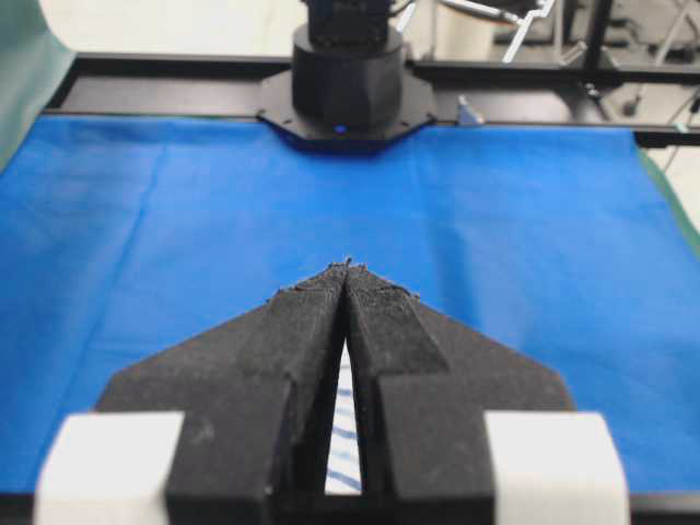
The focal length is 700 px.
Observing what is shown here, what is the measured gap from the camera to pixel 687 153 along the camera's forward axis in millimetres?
869

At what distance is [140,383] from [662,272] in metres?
0.623

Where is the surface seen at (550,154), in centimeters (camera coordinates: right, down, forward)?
(24.0, -11.6, 78.3)

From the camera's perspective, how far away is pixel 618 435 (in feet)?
0.286

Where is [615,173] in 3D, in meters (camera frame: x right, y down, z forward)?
(0.306, -0.093, 0.766)

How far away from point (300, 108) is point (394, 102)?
0.364 feet

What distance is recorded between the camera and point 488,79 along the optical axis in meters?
0.969

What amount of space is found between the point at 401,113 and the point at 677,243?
332 mm

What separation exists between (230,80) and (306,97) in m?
0.184

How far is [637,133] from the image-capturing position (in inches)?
33.07

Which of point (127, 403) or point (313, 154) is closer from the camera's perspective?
point (127, 403)

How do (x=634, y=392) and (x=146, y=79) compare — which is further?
(x=146, y=79)

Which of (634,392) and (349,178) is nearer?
(634,392)

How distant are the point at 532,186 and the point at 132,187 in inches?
16.41

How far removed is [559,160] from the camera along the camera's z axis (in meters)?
0.777

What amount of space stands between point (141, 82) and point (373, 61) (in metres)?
0.343

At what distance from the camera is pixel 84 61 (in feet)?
3.101

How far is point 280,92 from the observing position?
86.3 cm

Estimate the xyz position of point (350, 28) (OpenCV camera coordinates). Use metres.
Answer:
(0.014, -0.250, 0.762)

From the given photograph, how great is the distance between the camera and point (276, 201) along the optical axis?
0.699m

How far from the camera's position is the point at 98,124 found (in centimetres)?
80.2
